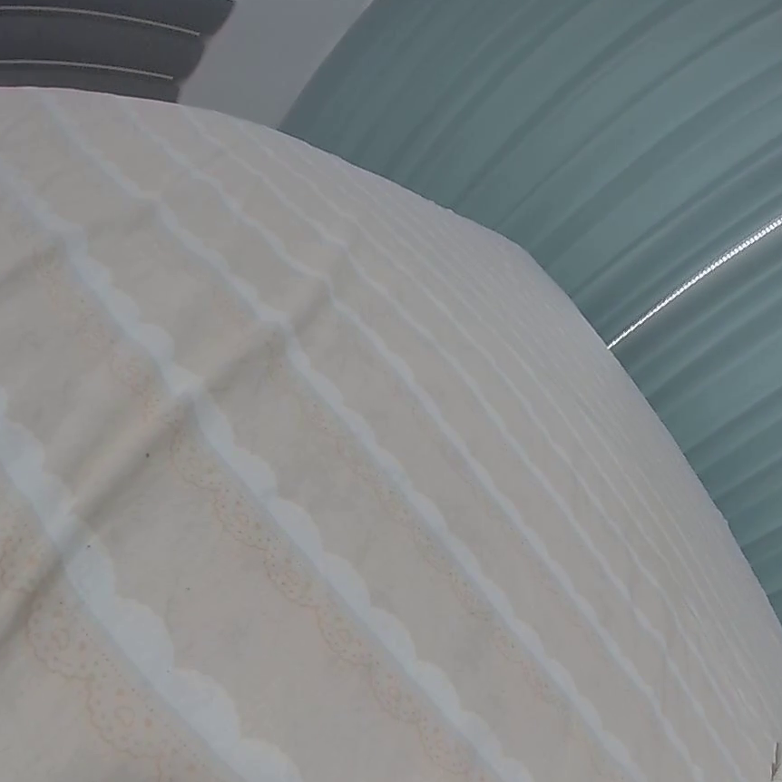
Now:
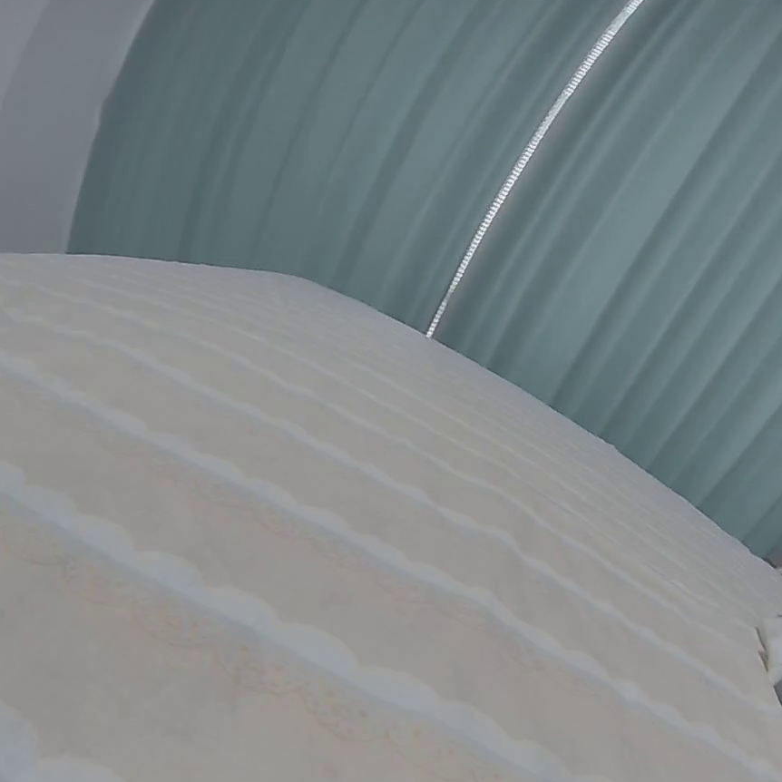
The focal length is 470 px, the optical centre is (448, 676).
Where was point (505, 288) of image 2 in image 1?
[694, 334]
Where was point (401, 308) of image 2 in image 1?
[595, 311]
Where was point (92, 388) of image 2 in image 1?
[456, 426]
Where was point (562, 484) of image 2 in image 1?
[692, 581]
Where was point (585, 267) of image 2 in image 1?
[772, 348]
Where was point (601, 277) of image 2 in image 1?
[781, 363]
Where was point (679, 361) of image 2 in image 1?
out of view
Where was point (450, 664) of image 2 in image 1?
[634, 738]
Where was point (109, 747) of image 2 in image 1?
[527, 756]
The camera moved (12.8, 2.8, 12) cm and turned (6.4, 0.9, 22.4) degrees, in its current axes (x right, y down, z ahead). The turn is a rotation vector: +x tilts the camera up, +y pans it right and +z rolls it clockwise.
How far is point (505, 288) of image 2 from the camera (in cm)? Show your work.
Same point in image 1: (694, 334)
Lens distortion: too large to triangulate
Estimated depth ≈ 109.1 cm
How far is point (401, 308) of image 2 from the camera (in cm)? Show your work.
Same point in image 1: (595, 311)
Lens distortion: too large to triangulate
Estimated depth ≈ 118.5 cm
